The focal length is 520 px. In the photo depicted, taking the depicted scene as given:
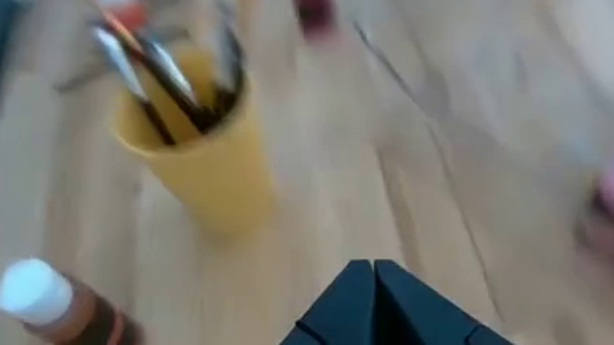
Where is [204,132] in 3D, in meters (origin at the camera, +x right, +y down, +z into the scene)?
(-0.063, -0.024, 0.324)

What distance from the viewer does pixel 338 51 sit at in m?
0.451

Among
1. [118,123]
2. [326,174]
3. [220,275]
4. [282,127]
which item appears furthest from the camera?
[282,127]

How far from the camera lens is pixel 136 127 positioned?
0.307 m

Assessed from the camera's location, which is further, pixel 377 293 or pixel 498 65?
pixel 498 65

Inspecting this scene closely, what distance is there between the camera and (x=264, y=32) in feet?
1.581

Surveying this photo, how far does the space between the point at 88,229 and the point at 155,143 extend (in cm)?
11.0

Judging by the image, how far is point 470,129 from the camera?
0.375 metres

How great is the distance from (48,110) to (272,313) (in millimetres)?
291

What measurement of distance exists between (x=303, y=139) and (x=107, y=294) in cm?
17.5

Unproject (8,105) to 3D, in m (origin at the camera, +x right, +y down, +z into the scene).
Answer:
(-0.267, -0.060, 0.481)

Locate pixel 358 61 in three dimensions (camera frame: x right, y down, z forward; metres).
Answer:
(0.044, -0.093, 0.438)

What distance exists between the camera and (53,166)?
426 mm

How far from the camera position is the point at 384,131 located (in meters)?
0.388

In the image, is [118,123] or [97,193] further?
[97,193]

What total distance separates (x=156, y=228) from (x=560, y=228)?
271 mm

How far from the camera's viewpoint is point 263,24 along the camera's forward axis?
0.489 m

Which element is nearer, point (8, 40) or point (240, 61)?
point (240, 61)

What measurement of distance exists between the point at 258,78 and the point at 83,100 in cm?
15.7

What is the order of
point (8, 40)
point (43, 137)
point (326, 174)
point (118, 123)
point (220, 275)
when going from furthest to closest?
point (8, 40) → point (43, 137) → point (326, 174) → point (220, 275) → point (118, 123)

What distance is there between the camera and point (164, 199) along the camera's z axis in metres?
0.385

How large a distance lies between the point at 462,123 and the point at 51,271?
28.2 cm

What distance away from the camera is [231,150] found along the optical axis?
28.4 cm
